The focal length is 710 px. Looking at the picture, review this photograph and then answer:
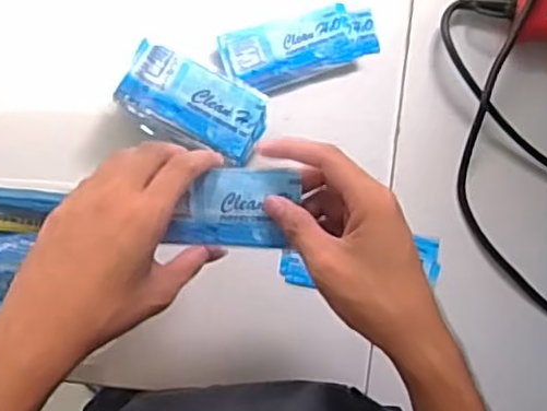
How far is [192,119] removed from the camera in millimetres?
515

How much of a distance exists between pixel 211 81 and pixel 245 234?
131mm

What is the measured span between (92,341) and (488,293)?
315 millimetres

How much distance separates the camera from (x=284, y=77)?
1.803ft

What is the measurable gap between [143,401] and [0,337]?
0.400ft

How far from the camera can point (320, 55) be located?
553 millimetres

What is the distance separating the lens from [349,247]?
0.394 metres

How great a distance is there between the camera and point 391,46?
56.6 centimetres

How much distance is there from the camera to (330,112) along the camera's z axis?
0.562 metres

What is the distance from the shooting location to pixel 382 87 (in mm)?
564

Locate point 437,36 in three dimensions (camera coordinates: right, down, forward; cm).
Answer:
(13.2, -13.6, 56.6)

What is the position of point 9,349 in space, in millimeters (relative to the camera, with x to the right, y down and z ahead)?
(-134, 73, 366)

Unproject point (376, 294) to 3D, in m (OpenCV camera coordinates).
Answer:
(0.056, 0.048, 0.382)

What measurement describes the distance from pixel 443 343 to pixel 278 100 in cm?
24.9

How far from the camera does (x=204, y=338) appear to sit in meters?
0.537

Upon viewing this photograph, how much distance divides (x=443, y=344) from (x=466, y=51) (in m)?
0.268

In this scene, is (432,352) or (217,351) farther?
(217,351)

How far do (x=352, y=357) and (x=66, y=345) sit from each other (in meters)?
0.236

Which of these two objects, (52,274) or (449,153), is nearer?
(52,274)

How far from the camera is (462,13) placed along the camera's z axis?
568mm

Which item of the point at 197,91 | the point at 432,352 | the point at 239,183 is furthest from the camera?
the point at 197,91

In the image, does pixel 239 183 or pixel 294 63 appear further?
pixel 294 63

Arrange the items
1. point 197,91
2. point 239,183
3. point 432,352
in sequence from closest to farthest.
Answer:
1. point 432,352
2. point 239,183
3. point 197,91
